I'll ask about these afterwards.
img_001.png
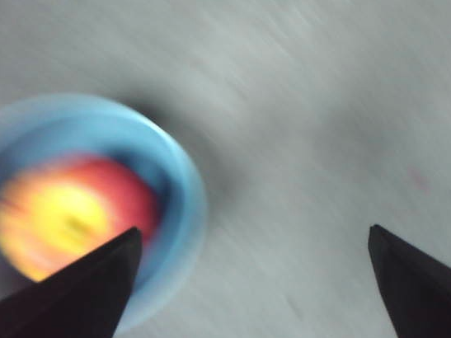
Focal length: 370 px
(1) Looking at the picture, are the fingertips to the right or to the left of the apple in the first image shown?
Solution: right
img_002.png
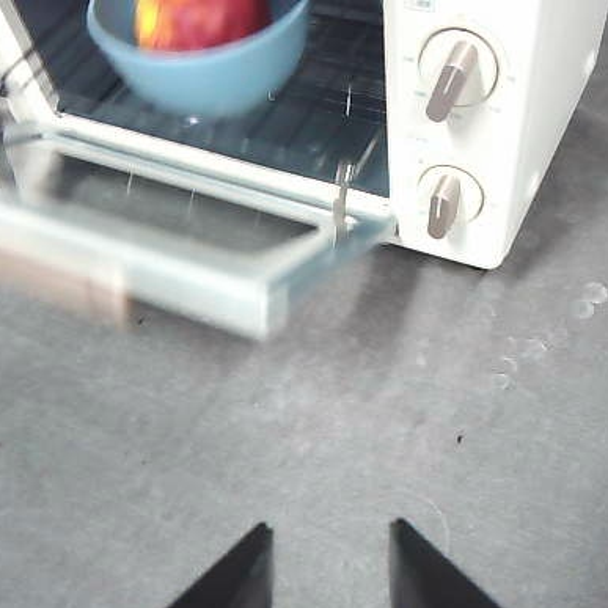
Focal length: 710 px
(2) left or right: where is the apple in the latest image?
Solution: left
